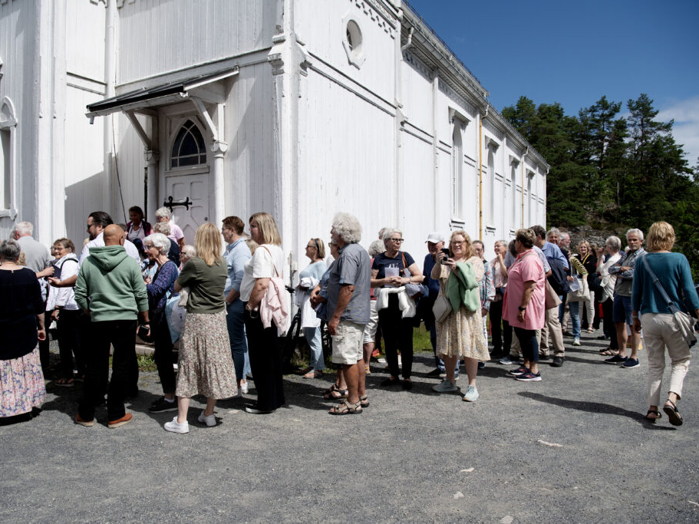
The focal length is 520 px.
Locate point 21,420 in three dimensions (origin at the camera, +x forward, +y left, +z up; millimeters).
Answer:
(4722, 3026, -1456)

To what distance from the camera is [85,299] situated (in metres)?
4.60

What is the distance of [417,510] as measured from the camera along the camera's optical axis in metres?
3.11

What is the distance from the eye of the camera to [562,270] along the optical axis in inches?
307

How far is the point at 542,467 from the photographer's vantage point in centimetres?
381

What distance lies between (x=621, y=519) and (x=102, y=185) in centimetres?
947

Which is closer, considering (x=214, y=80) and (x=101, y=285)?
(x=101, y=285)

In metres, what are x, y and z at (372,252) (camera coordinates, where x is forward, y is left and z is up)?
(6.42, -0.28, 0.11)

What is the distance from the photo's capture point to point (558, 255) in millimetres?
8027

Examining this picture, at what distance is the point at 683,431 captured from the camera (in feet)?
15.4

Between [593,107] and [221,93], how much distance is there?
63519 mm

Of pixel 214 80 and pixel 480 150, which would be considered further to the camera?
pixel 480 150

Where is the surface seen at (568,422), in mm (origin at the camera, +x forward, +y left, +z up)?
(4895, -2024, -1481)

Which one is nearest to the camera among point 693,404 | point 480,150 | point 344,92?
point 693,404

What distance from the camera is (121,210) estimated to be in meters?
9.58

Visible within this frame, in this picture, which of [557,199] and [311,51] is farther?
[557,199]

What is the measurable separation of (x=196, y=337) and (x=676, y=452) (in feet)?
13.1

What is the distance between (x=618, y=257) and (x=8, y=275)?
8336 millimetres

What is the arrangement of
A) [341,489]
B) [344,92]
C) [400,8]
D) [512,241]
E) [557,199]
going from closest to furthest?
[341,489]
[512,241]
[344,92]
[400,8]
[557,199]

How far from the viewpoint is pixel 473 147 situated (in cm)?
1774

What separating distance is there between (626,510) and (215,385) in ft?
10.4

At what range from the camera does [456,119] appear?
16222 mm

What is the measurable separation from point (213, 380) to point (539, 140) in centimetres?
5459
